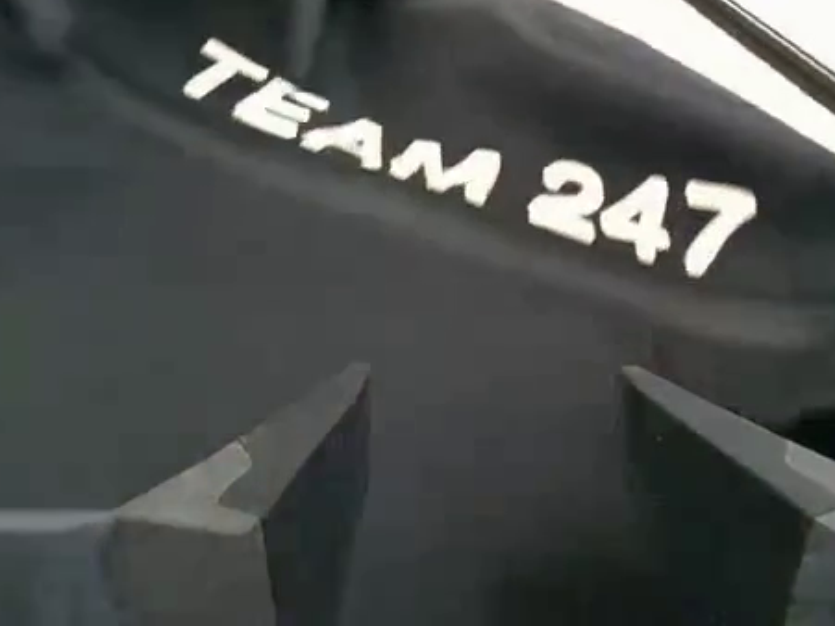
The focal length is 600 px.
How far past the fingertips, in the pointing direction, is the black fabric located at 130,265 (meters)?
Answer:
0.085 meters
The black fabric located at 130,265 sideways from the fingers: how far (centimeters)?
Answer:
left: 10.9 centimeters
